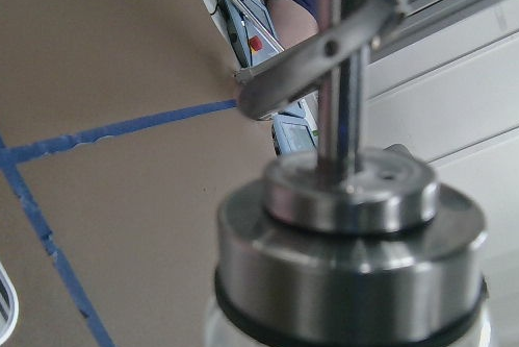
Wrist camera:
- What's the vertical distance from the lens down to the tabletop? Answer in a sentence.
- The camera is at 22.2 cm.
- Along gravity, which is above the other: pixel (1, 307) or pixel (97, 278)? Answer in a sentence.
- It's pixel (1, 307).
